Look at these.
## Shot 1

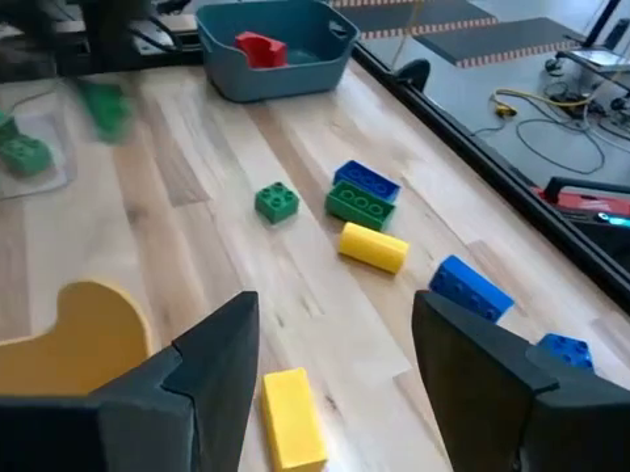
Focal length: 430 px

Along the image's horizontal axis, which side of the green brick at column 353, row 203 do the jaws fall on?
left
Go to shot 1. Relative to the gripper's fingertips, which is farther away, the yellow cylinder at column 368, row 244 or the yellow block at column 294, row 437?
the yellow cylinder
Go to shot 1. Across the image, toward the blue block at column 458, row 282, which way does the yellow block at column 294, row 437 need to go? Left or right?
right
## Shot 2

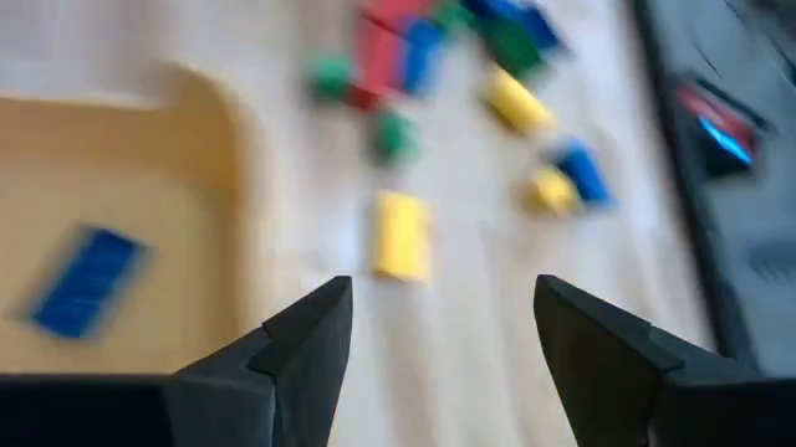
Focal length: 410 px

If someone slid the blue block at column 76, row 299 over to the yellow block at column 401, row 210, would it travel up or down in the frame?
up
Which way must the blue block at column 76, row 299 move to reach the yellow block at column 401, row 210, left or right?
right
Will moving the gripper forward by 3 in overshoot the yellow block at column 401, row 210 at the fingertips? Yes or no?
no
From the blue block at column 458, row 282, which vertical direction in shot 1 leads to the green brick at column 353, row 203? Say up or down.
up
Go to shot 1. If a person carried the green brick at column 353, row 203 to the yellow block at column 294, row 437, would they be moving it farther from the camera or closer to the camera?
closer
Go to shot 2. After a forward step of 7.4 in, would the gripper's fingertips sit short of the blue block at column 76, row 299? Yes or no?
no
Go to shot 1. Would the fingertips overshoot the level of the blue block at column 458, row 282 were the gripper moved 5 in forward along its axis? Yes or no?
no
